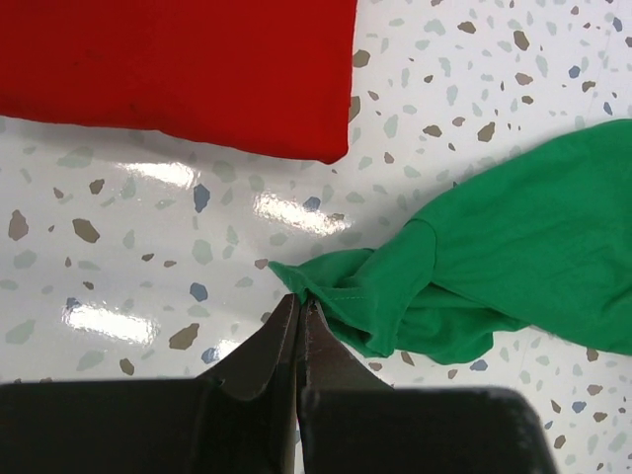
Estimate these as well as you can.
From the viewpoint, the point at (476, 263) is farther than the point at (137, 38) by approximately 12 centimeters.
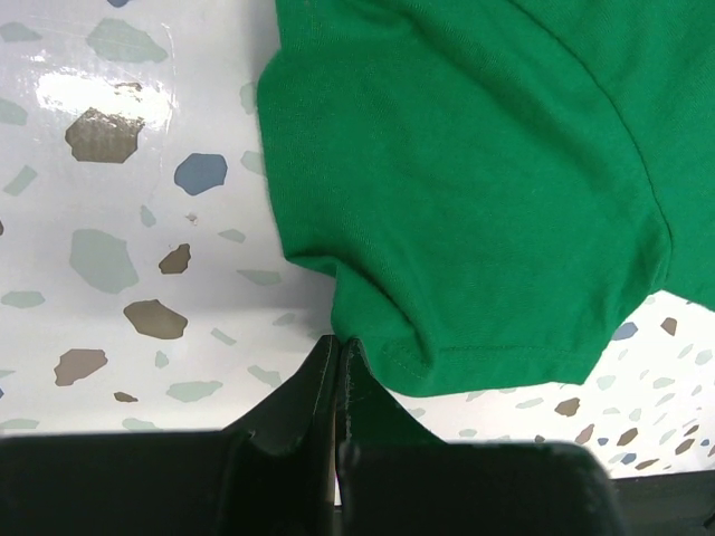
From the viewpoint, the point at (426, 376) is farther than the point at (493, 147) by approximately 5 centimeters.
